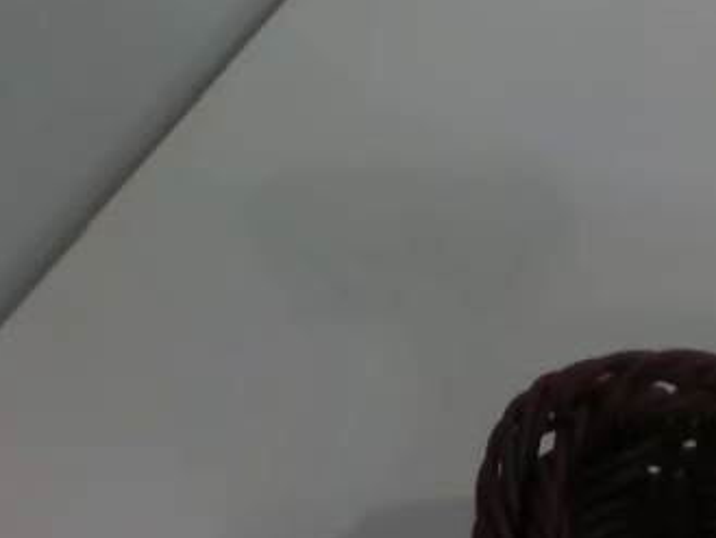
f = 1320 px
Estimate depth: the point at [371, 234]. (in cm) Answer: 43.6 centimetres
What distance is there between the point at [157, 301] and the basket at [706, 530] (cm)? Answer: 18.4 centimetres
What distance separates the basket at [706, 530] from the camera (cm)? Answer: 30.7 centimetres
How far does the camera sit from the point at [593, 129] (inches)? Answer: 18.3 inches
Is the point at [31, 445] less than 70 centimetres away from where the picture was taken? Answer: Yep
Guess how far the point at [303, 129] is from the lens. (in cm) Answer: 46.5 centimetres
